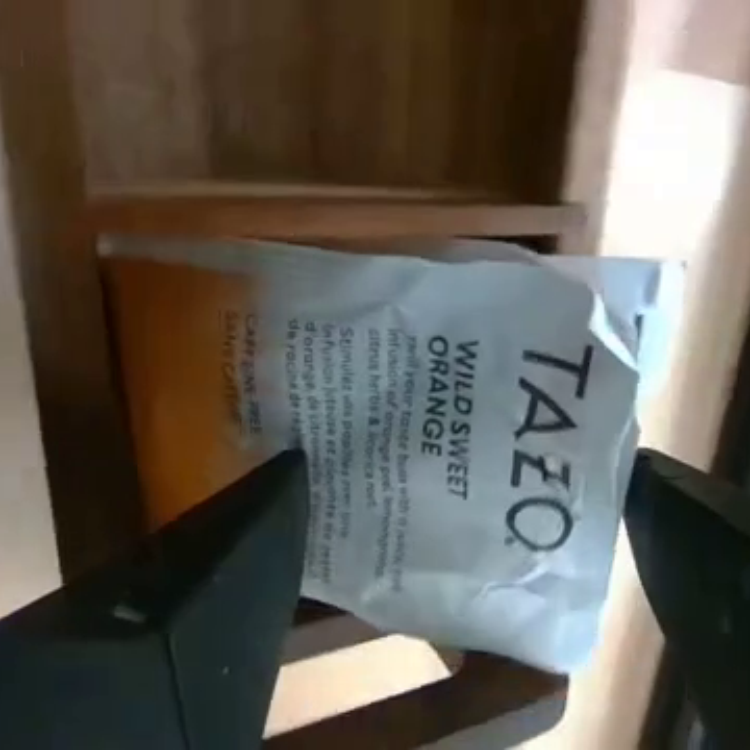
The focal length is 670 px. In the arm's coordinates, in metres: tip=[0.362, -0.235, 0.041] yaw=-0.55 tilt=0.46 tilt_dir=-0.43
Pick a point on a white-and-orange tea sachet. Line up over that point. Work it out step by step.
White-and-orange tea sachet: at (453, 490)
Going straight down, the gripper lands at: (482, 488)
Gap right in the image ≈ -0.008 m
Gap up in the image ≈ 0.004 m
Image right, in the arm's axes = (cos(yaw), sin(yaw)) = (cos(-0.55), sin(-0.55)) = (0.853, -0.523)
Image up, in the arm's axes = (-sin(yaw), cos(yaw)) = (0.523, 0.853)
Move = gap right × image right + gap up × image up = -0.008 × (0.853, -0.523) + 0.004 × (0.523, 0.853) = (-0.005, 0.008) m
Target = tip + move = (0.362, -0.235) + (-0.005, 0.008) = (0.357, -0.227) m
Length of the move = √((-0.005)² + 0.008²) = 0.009 m
Lined up before the move (within 0.02 m)? 0.009 < 0.02, so yes
